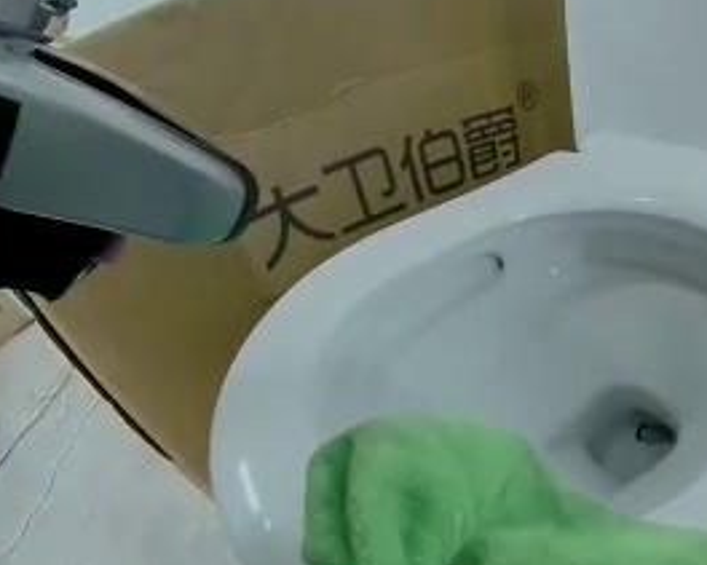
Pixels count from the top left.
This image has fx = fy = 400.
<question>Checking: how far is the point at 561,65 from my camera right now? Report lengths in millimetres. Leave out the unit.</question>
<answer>469</answer>
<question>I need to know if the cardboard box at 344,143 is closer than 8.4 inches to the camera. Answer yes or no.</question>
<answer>No.</answer>
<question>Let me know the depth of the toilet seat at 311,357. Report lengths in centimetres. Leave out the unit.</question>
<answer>24.3</answer>
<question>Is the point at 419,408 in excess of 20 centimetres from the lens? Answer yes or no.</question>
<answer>Yes.</answer>
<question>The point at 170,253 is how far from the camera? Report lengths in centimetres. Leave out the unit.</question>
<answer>39.2</answer>
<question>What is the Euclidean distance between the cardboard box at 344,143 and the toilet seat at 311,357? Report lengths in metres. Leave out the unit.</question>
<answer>0.257</answer>
